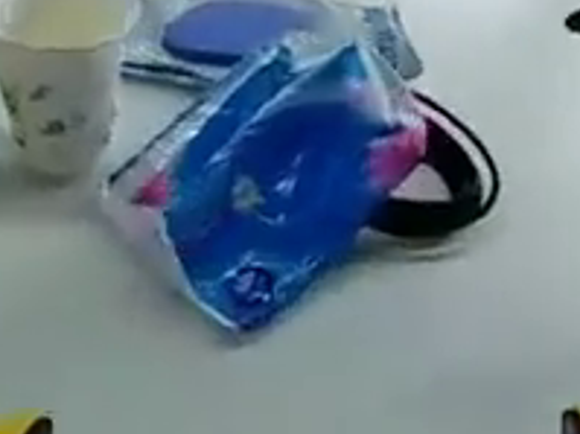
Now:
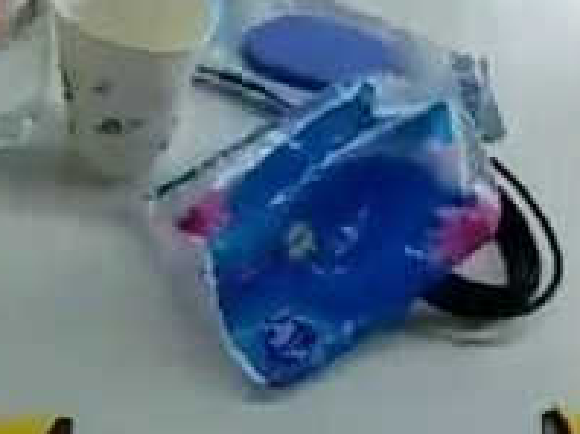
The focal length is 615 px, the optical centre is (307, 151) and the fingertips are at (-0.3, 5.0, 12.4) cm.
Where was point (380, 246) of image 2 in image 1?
[320, 185]
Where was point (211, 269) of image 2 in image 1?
[166, 231]
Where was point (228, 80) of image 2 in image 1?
[156, 71]
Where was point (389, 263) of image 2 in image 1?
[331, 198]
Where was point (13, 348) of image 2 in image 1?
out of view
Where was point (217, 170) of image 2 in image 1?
[157, 151]
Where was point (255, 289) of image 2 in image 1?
[212, 246]
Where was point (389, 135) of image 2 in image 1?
[308, 84]
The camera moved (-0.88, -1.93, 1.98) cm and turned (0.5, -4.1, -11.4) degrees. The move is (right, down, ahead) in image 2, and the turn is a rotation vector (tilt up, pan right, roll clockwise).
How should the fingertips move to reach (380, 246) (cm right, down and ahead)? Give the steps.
Match in image 1: (320, 185)
Lens distortion: small
Corrected for the turn = (320, 185) rotated by (-0.5, 4.1, 11.4) degrees = (356, 197)
Shift in y = 197 - 246 = -49 px
Pixels from centre = 197 - 151 = 46 px
Depth = (focal length × move down - pixels from centre × move ahead) / shift = (615 × (-1.93) - 46 × 1.98) / (-49) = (-1186.95 - 91.08) / (-49) = -1278.03 / (-49) = 26.1 cm
Right of the camera = (x - centre x) × depth / focal length = (380 - 307) × 26.1 / 615 = 3.1 cm
Down from the camera = (y - centre y) × depth / focal length = (246 - 151) × 26.1 / 615 = 4.0 cm
From the fingertips = (right, down, depth) - fingertips = (3.1, 4.0, 26.1) - (-0.3, 5.0, 12.4) = (3.4, -1.0, 13.7) cm
Between the fingers? no
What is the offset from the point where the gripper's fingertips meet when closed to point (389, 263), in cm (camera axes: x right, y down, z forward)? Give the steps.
Match in image 1: (331, 198)
Lens distortion: small
Corrected for the turn = (331, 198) rotated by (-0.5, 4.1, 11.4) degrees = (365, 212)
Shift in y = 212 - 263 = -51 px
Pixels from centre = 212 - 151 = 61 px
Depth = (focal length × move down - pixels from centre × move ahead) / shift = (615 × (-1.93) - 61 × 1.98) / (-51) = (-1186.95 - 120.78) / (-51) = -1307.73 / (-51) = 25.6 cm
Right of the camera = (x - centre x) × depth / focal length = (389 - 307) × 25.6 / 615 = 3.4 cm
Down from the camera = (y - centre y) × depth / focal length = (263 - 151) × 25.6 / 615 = 4.7 cm
From the fingertips = (right, down, depth) - fingertips = (3.4, 4.7, 25.6) - (-0.3, 5.0, 12.4) = (3.7, -0.3, 13.2) cm
Between the fingers? no
